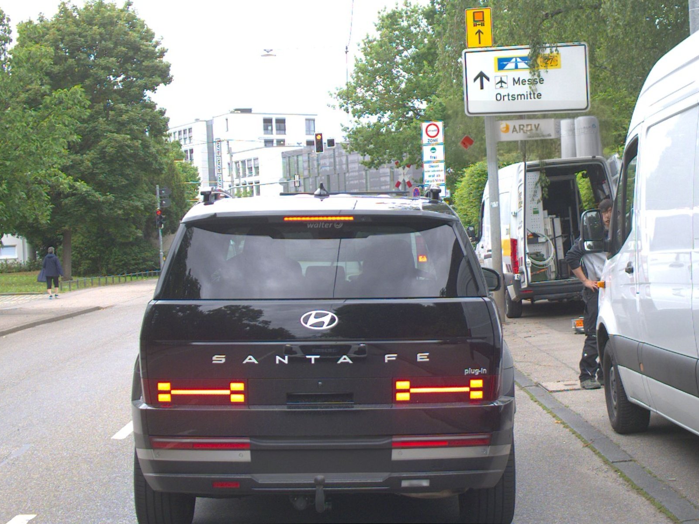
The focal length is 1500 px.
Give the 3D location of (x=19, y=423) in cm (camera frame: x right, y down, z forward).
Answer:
(-278, 135, 1264)

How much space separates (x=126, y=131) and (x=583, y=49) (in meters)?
38.1

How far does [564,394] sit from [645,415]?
3.34 meters

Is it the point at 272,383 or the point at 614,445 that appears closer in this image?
the point at 272,383

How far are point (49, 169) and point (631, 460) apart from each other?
2872 cm

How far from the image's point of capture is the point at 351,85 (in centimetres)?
6432

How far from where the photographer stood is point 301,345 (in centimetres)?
646

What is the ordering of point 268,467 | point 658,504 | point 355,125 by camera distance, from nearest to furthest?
1. point 268,467
2. point 658,504
3. point 355,125

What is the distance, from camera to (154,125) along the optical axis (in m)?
60.1

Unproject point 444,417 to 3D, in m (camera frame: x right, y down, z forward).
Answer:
(0.42, 0.68, 6.63)

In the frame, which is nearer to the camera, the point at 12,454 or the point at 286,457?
the point at 286,457

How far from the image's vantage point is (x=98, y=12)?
202 feet

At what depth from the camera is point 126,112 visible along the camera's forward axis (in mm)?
59396

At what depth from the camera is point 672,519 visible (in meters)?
7.90

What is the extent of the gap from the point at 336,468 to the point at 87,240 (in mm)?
68146

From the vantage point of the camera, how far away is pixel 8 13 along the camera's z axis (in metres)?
35.5

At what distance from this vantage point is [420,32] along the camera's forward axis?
210 feet

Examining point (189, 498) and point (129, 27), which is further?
point (129, 27)

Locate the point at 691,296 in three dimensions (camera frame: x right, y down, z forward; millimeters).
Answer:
(1890, 190, 8254)

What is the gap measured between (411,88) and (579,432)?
54.1 m

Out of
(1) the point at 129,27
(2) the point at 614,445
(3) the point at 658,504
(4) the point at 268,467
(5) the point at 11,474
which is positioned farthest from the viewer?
(1) the point at 129,27

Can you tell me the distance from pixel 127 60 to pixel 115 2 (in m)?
3.70

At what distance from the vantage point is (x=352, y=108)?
6409 cm
